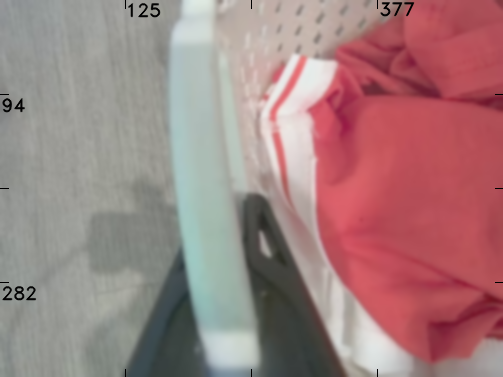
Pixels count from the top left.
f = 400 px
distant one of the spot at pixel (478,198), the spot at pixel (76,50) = The spot at pixel (76,50)
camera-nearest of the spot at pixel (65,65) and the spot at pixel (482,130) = The spot at pixel (482,130)
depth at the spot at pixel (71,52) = 31.8 centimetres
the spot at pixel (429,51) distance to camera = 16.7 centimetres
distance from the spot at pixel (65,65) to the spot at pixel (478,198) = 30.7 centimetres
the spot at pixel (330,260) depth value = 16.7 centimetres
